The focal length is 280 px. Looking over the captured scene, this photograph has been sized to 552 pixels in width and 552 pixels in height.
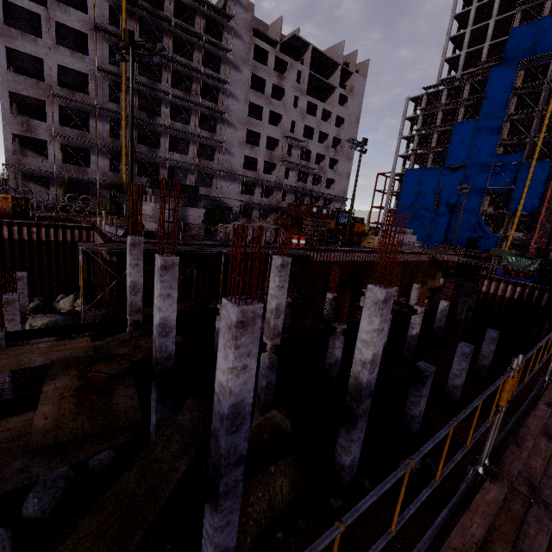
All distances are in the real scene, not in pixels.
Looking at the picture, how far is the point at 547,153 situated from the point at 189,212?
61.1 meters

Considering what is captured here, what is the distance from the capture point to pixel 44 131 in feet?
100

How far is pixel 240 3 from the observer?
130 ft

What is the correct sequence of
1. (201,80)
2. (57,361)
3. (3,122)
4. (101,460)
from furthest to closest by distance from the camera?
(201,80) → (3,122) → (101,460) → (57,361)

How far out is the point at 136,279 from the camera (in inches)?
525

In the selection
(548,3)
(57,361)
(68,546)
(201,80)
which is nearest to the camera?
(68,546)

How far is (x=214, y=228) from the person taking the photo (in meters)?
38.7

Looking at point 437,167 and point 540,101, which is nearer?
point 540,101

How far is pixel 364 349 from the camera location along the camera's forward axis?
28.9ft

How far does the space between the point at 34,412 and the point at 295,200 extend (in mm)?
61704

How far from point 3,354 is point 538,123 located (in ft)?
226

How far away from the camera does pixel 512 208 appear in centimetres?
4647

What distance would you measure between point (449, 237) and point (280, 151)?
36.7 m

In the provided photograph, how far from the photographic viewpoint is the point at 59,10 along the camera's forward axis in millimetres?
29016

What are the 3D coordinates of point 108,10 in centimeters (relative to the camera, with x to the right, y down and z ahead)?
(-1903, -3009, 3131)

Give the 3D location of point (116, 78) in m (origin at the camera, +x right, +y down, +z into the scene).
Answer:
(-19.03, -23.67, 33.00)

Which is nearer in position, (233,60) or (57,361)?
(57,361)

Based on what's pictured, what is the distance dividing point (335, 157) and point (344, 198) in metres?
9.30

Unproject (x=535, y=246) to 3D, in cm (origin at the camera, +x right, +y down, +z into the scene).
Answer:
(4114, -472, 4381)

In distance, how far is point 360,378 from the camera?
29.5 ft

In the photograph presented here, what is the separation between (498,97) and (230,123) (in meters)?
46.1

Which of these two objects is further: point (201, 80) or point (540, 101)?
point (540, 101)

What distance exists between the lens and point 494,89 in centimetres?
4781
